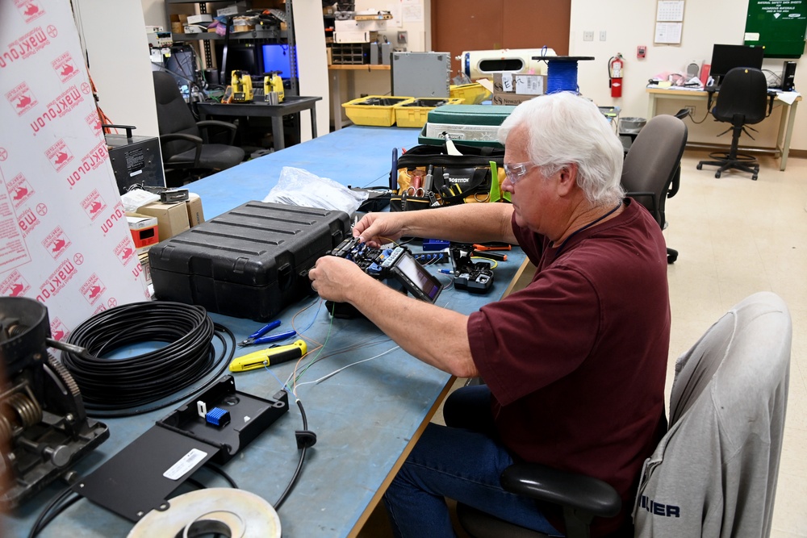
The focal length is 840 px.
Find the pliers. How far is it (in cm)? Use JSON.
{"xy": [267, 339], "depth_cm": 192.1}
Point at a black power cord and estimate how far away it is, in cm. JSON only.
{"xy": [145, 367], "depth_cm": 171.7}
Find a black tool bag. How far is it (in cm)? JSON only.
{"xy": [444, 176], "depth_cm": 250.6}
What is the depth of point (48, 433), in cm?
156.6
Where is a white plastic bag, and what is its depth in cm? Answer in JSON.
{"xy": [313, 192], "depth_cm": 264.1}
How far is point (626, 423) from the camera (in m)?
1.67
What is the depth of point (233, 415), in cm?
166.3
